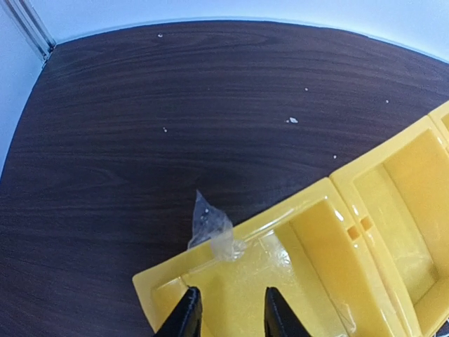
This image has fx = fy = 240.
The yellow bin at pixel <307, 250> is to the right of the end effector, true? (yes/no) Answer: yes
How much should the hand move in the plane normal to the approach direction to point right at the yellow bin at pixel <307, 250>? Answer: right: 6.1cm / down: 4.3cm
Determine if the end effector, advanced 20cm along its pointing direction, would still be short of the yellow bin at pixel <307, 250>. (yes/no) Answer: no
